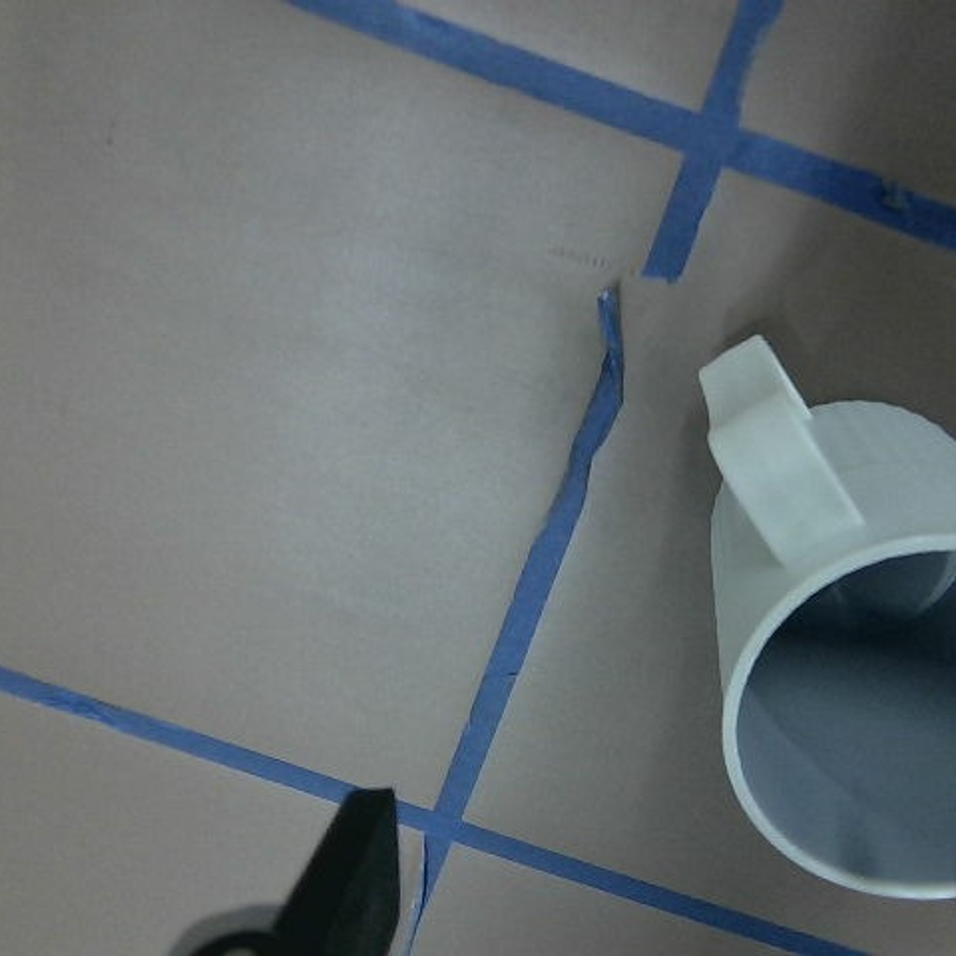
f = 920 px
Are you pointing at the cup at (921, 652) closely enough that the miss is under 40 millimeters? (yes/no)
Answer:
No.
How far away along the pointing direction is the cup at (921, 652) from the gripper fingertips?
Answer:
10.3 centimeters.
